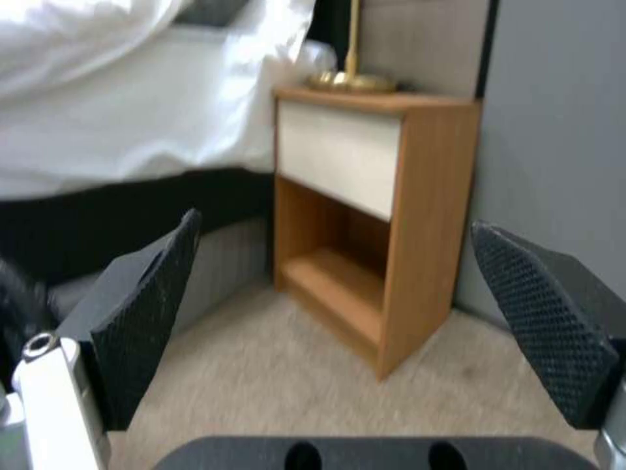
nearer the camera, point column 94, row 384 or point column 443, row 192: point column 94, row 384
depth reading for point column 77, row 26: 446 mm
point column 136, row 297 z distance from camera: 83 mm
